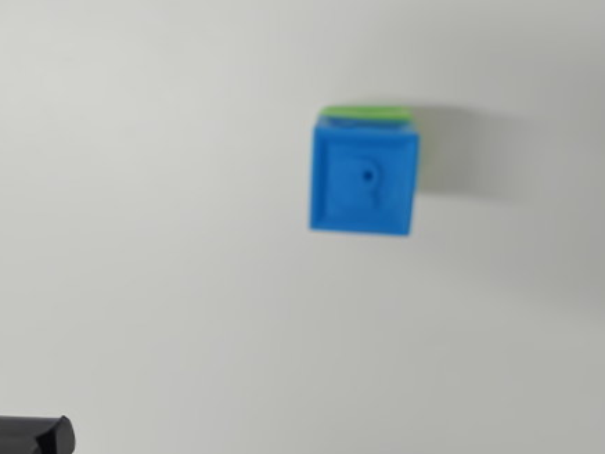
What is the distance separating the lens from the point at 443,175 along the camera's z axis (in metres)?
0.45

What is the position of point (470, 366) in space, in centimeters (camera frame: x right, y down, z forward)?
(11.8, 9.8, 48.4)

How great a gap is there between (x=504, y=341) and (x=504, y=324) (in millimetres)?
13

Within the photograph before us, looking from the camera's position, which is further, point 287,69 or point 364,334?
point 364,334

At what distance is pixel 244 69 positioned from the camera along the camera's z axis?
45.1cm

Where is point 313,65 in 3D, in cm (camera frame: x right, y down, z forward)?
(0.7, -10.1, 44.5)

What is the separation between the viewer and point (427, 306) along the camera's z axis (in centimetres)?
47.6

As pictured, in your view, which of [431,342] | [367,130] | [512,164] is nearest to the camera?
[367,130]

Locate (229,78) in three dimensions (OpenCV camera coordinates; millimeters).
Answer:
(-46, -93, 453)

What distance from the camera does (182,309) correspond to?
495 millimetres

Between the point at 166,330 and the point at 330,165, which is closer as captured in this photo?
the point at 330,165

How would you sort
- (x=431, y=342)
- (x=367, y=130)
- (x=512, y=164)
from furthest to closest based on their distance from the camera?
(x=431, y=342) → (x=512, y=164) → (x=367, y=130)

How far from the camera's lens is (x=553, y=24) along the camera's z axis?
42.4cm

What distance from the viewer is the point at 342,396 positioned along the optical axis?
499 mm

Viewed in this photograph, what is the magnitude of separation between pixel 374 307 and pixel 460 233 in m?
0.08

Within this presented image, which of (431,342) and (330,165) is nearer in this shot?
(330,165)

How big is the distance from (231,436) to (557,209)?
282mm

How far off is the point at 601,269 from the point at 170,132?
29.9cm

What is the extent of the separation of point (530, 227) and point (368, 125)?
0.480 feet

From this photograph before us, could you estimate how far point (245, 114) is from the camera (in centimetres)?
45.7

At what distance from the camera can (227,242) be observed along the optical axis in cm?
47.9

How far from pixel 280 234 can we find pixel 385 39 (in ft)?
0.47

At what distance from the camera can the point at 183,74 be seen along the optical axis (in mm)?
455
